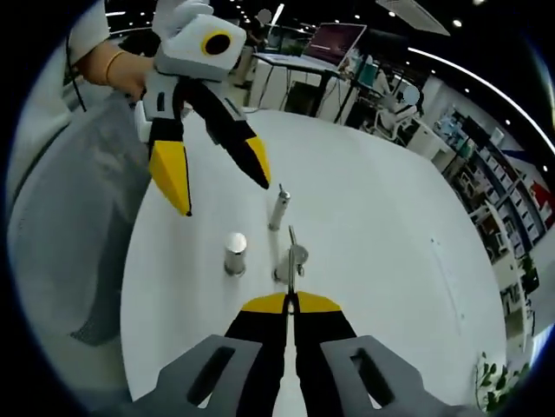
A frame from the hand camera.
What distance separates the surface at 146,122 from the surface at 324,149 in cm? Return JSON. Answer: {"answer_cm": 41.3}
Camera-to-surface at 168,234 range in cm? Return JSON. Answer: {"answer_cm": 20.0}
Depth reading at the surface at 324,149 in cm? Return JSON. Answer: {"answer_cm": 43.4}
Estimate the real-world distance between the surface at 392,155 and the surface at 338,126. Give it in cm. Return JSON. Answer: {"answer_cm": 22.7}
